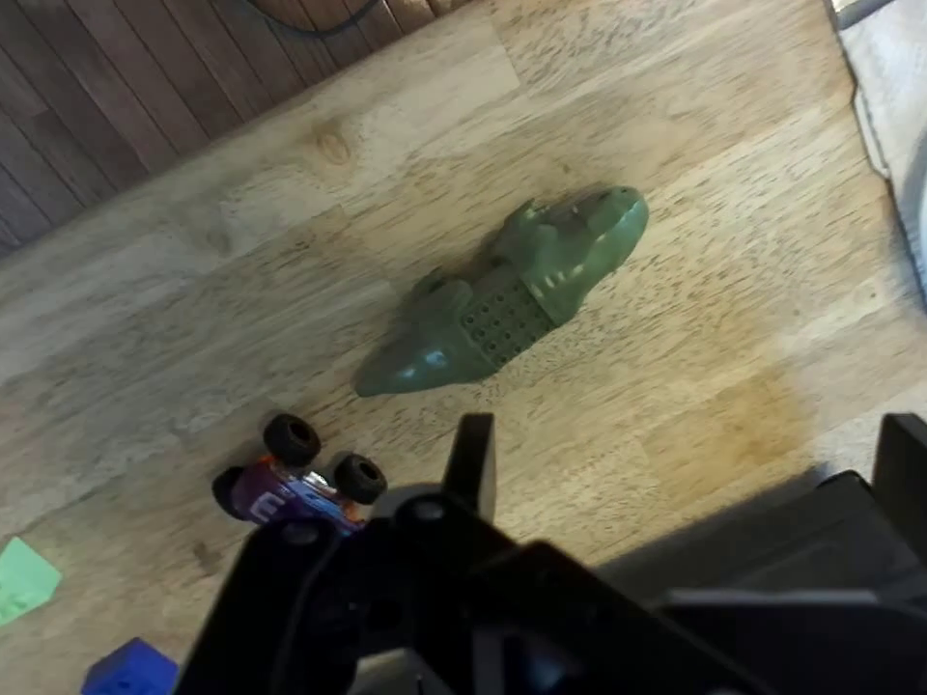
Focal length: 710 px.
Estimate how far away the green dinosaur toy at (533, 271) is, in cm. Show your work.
Physical size ≈ 15.8 cm
Edge pixels: (364, 396), (640, 193)
Size in pixels = √((640 − 364)² + (396 − 193)²) = 343 px
Distance from the camera = focal length × physical size / size in pixels = 710 × 15.8 / 343 = 32.7 cm
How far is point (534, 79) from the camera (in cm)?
31.4
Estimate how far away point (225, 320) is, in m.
0.331
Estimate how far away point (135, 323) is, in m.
0.324
